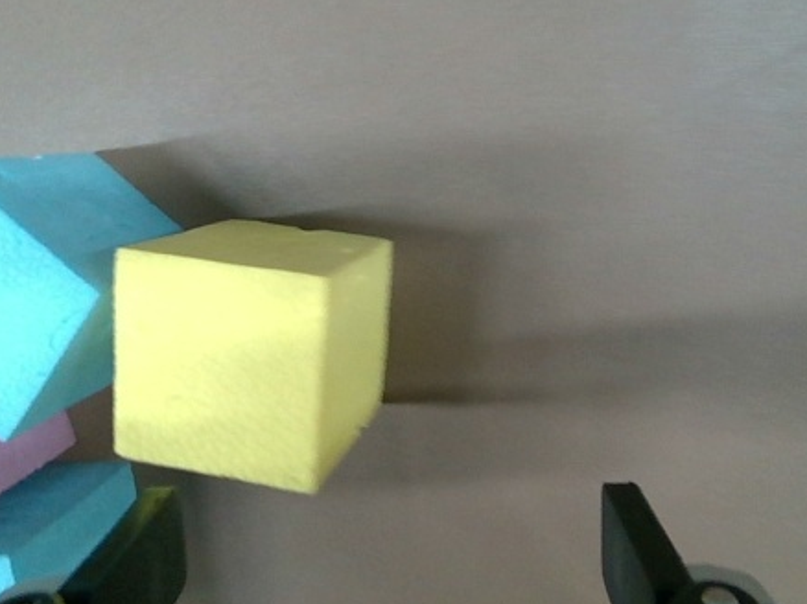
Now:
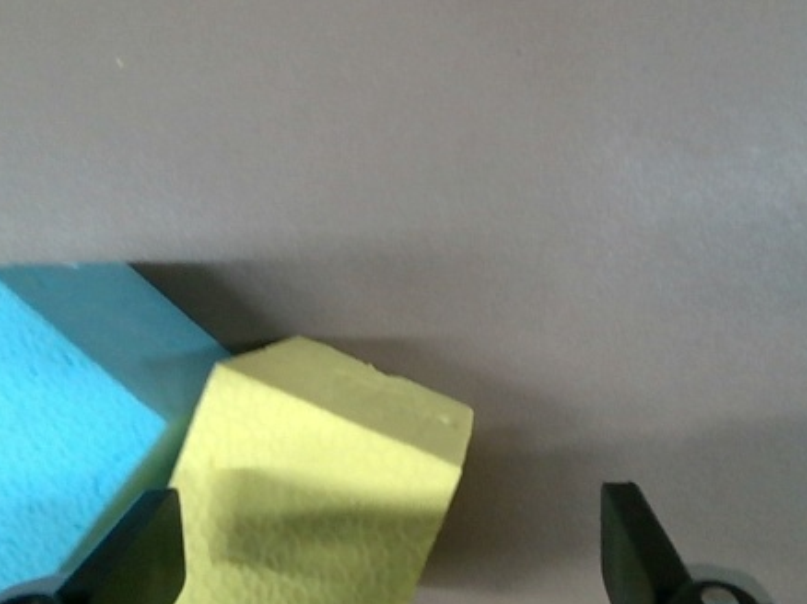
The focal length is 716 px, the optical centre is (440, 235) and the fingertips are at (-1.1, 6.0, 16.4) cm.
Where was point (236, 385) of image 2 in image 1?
[139, 260]
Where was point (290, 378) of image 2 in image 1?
[199, 246]
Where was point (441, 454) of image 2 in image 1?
[317, 272]
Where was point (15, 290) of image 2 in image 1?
out of view
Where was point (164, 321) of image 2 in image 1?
[121, 205]
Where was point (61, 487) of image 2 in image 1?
[25, 342]
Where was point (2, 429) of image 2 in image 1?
out of view
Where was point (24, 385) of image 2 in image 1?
out of view
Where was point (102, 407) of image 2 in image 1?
[47, 278]
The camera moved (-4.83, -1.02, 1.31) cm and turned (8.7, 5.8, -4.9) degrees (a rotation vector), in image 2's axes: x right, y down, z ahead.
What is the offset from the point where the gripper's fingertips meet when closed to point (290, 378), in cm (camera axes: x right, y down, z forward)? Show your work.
Match in image 1: (199, 246)
Lens distortion: small
Without the rotation = (199, 246) rotated by (-8.7, -5.8, 4.9) degrees = (107, 333)
Shift in x = 107 - 290 = -183 px
Pixels from centre = 107 - 440 = -333 px
Depth = (focal length · move right - pixels from centre · move ahead) / shift = (716 · (-4.83) - (-333) · 1.31) / (-183) = (-3458.28 - (-436.23)) / (-183) = -3022.05 / (-183) = 16.5 cm
Right of the camera = (x - centre x) · depth / focal length = (290 - 440) · 16.5 / 716 = -3.5 cm
Down from the camera = (y - centre y) · depth / focal length = (378 - 235) · 16.5 / 716 = 3.3 cm
Offset = (right, down, depth) - fingertips = (-3.5, 3.3, 16.5) - (-1.1, 6.0, 16.4) = (-2.4, -2.7, 0.1) cm
Would the fingertips close on that exact spot? no
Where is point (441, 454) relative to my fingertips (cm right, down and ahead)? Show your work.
Match in image 1: (317, 272)
Lens distortion: small
Without the rotation = (317, 272) rotated by (-8.7, -5.8, 4.9) degrees = (230, 370)
Shift in x = 230 - 441 = -211 px
Pixels from centre = 230 - 440 = -210 px
Depth = (focal length · move right - pixels from centre · move ahead) / shift = (716 · (-4.83) - (-210) · 1.31) / (-211) = (-3458.28 - (-275.1)) / (-211) = -3183.18 / (-211) = 15.1 cm
Right of the camera = (x - centre x) · depth / focal length = (441 - 440) · 15.1 / 716 = 0.0 cm
Down from the camera = (y - centre y) · depth / focal length = (454 - 235) · 15.1 / 716 = 4.6 cm
Offset = (right, down, depth) - fingertips = (0.0, 4.6, 15.1) - (-1.1, 6.0, 16.4) = (1.1, -1.4, -1.3) cm
Would the fingertips close on that exact spot? maybe
